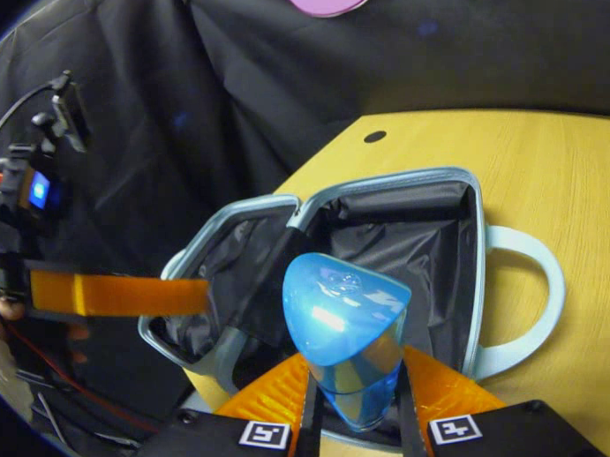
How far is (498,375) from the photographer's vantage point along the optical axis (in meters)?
0.17

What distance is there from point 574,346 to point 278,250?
1.110 ft

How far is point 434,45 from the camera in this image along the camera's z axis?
417 mm

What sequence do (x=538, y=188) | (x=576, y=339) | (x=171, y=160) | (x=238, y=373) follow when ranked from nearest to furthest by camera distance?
(x=576, y=339) → (x=238, y=373) → (x=538, y=188) → (x=171, y=160)

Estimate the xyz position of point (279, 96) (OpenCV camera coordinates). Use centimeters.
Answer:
(-9.6, -46.3, 79.9)

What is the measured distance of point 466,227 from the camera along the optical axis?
26.0cm

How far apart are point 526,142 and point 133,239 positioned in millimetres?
960

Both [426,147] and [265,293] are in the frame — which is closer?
[265,293]

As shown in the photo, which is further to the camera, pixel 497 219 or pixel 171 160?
pixel 171 160

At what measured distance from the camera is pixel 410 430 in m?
0.06

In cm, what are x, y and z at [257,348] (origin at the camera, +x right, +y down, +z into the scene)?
(-5.4, 14.1, 26.9)

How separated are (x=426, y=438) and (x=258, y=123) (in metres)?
0.99

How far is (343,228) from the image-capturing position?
40.8 centimetres

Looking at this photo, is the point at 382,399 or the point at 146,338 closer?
the point at 382,399

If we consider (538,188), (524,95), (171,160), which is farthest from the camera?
(171,160)

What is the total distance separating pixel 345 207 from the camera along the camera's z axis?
0.40 metres

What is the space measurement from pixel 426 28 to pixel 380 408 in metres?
0.65

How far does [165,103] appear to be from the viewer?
0.70 metres

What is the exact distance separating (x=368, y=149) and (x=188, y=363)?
1.890ft

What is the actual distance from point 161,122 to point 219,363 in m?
0.77

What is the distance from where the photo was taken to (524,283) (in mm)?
218

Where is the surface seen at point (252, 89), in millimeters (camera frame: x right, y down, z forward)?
(-184, -494, 794)

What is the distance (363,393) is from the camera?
83mm
